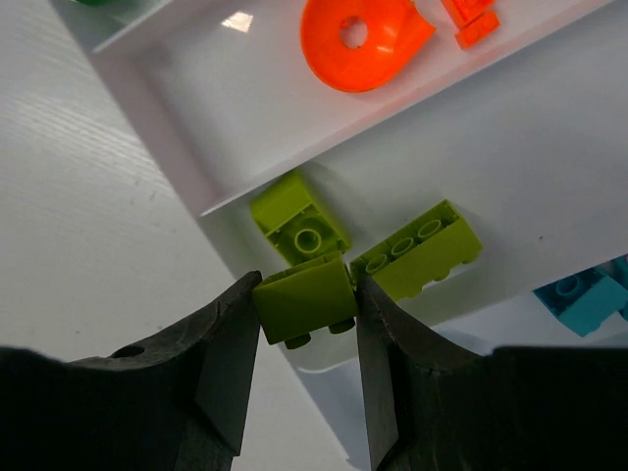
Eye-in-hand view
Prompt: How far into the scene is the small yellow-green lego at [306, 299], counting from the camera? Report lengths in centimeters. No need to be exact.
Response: 13 centimeters

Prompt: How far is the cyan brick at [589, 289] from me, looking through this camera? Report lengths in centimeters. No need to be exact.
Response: 19 centimeters

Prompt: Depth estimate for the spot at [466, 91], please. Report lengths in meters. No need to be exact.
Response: 0.18 meters

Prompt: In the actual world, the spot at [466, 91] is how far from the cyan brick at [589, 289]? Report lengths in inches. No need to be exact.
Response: 4 inches

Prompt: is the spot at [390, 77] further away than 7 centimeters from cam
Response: yes

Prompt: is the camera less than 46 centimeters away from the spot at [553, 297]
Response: yes

